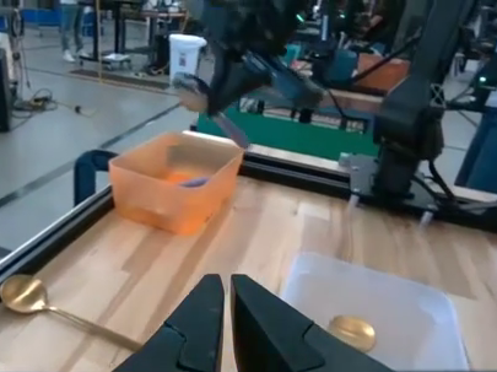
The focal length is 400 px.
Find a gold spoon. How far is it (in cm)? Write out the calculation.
Location: (351, 329)
Edge pixels: (333, 319), (374, 342)
Size in pixels = √((374 - 333)² + (342 - 319)²) = 47 px
Real size ≈ 3.8 cm
Depth = focal length × real size / size in pixels = 400 × 3.8 / 47 = 32.3 cm
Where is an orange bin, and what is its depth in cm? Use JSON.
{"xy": [179, 157], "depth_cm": 64.7}
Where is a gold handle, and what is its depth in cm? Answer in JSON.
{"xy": [113, 337], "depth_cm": 33.3}
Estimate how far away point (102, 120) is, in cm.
390.4
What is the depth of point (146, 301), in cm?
37.7
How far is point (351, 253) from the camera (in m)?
0.493
